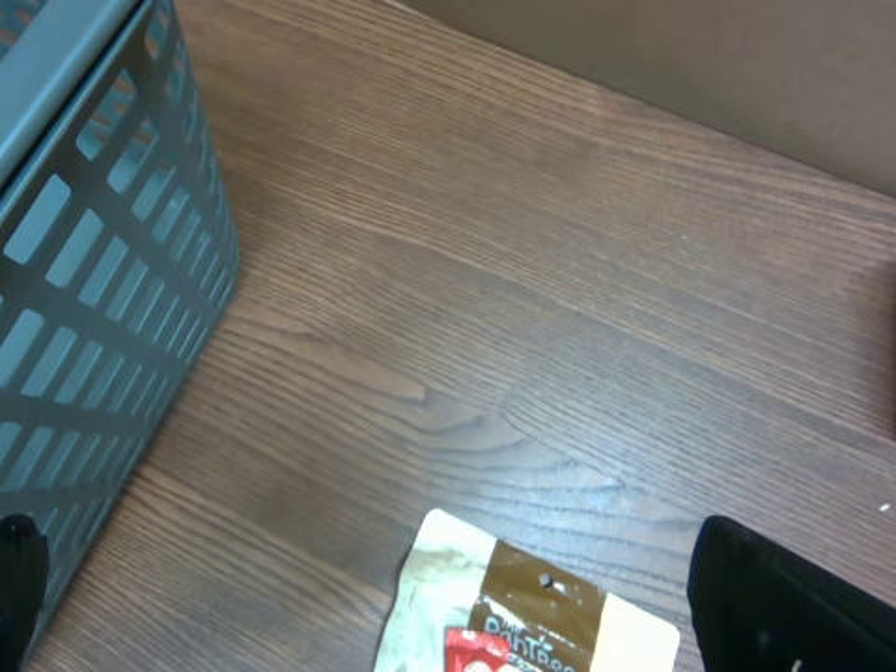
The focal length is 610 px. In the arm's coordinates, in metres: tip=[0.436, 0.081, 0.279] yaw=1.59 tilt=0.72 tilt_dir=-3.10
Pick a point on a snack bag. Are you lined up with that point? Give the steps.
Snack bag: pixel (476, 587)
Going straight down, the gripper lands at: (368, 516)
Error right in the image ≈ 0.063 m
Error up in the image ≈ -0.039 m
Image right, in the arm's axes = (cos(yaw), sin(yaw)) = (cos(1.59), sin(1.59)) = (-0.019, 1.000)
Image up, in the arm's axes = (-sin(yaw), cos(yaw)) = (-1.000, -0.019)
Move = error right · image right + error up · image up = 0.063 · (-0.019, 1.000) + (-0.039) · (-1.000, -0.019) = (0.038, 0.064) m
Target = tip + move = (0.436, 0.081) + (0.038, 0.064) = (0.474, 0.145) m
Distance to move = √(0.038² + 0.064²) = 0.074 m
Lined up (within 0.02 m)? 0.074 ≥ 0.02, so no
